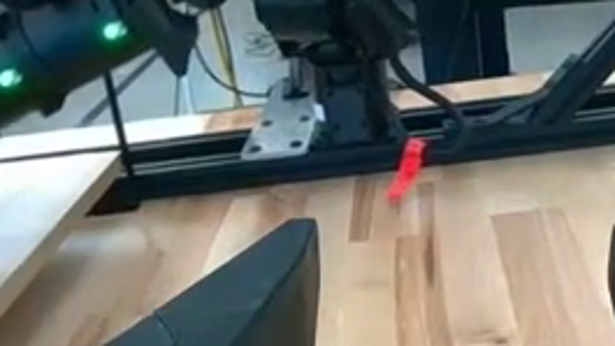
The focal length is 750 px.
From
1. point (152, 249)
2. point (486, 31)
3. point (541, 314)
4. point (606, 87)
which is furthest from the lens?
point (486, 31)

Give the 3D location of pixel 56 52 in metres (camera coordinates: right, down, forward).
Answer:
(-0.123, -0.061, 0.388)

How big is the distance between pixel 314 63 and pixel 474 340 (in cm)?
25.3

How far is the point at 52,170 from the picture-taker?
53.4cm

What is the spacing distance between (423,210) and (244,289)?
40.6 cm

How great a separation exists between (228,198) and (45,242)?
0.476ft

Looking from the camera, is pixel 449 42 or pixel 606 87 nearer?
pixel 606 87

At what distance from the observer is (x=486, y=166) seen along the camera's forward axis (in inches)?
20.61

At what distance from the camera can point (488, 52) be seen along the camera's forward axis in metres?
0.95

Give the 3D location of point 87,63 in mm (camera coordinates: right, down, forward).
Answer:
(-110, -56, 394)

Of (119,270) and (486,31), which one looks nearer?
(119,270)

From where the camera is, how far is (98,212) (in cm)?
56.6

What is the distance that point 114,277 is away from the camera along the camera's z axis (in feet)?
1.56

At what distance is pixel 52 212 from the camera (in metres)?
0.47

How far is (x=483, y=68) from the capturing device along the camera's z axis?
96.9 cm

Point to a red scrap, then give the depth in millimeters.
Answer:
[404, 168], 528 millimeters

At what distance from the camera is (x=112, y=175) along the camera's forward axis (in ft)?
1.74

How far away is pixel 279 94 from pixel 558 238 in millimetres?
315
